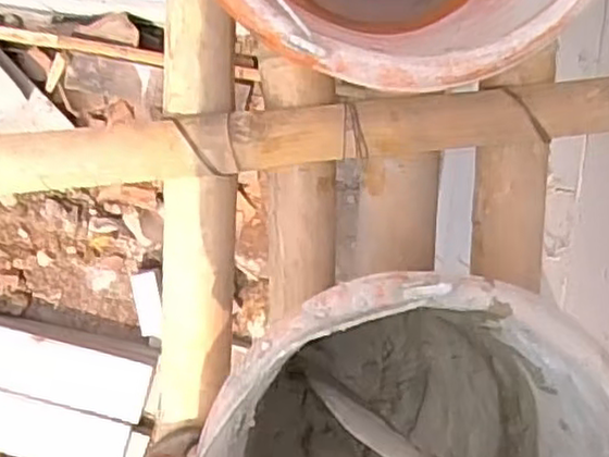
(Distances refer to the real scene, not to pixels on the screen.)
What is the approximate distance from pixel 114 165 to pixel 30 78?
2.125 metres

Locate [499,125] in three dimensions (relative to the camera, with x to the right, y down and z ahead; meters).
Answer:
(0.149, -0.079, 0.589)

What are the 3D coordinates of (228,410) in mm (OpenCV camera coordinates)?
(-41, 98, 412)

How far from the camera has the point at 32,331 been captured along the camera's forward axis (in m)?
2.767

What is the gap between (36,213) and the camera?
2.619 m

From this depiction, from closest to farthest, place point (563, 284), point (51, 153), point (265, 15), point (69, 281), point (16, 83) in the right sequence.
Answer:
1. point (265, 15)
2. point (51, 153)
3. point (563, 284)
4. point (16, 83)
5. point (69, 281)

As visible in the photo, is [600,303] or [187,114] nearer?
[187,114]

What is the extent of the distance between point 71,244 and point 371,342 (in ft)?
7.487

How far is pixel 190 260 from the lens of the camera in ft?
1.945

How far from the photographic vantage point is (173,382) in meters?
0.605

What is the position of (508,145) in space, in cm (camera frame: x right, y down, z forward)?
(15.8, -6.4, 59.6)

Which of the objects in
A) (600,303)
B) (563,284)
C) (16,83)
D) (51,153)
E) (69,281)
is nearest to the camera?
(51,153)

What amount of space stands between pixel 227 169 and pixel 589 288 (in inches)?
31.58

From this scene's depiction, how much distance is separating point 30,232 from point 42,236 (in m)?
0.050

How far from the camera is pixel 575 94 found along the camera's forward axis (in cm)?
58.1

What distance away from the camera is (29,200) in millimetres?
2615

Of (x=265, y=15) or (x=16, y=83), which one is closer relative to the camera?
(x=265, y=15)

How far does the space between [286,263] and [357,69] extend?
22.4 centimetres

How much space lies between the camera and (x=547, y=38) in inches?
16.12

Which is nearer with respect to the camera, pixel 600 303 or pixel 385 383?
pixel 385 383

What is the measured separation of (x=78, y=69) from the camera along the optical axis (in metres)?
2.481

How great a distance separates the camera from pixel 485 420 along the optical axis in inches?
22.56

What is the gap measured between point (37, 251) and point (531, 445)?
2.466 meters
